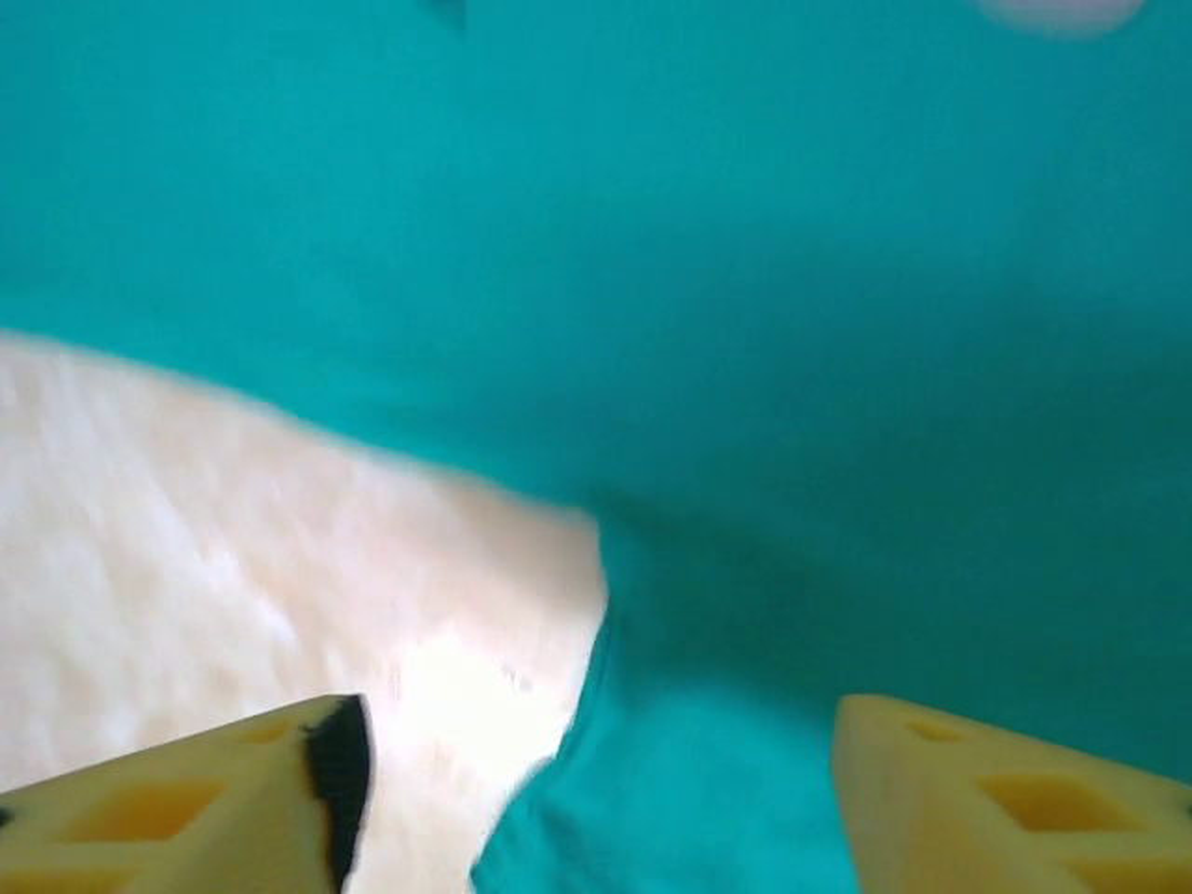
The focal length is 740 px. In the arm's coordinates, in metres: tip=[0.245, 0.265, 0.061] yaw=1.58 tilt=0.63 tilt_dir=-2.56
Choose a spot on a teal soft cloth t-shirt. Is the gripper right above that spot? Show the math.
Teal soft cloth t-shirt: at (805, 289)
Going straight down, the gripper lands at: (698, 655)
Offset right in the image ≈ 0.022 m
Offset up in the image ≈ 0.070 m
Image right, in the arm's axes = (cos(yaw), sin(yaw)) = (cos(1.58), sin(1.58)) = (-0.009, 1.000)
Image up, in the arm's axes = (-sin(yaw), cos(yaw)) = (-1.000, -0.009)
Move = offset right · image right + offset up · image up = 0.022 · (-0.009, 1.000) + 0.070 · (-1.000, -0.009) = (-0.070, 0.021) m
Goal = tip + move = (0.245, 0.265) + (-0.070, 0.021) = (0.175, 0.286) m
Distance to move = √((-0.070)² + 0.021²) = 0.073 m
Lined up (within 0.02 m)? 0.073 ≥ 0.02, so no
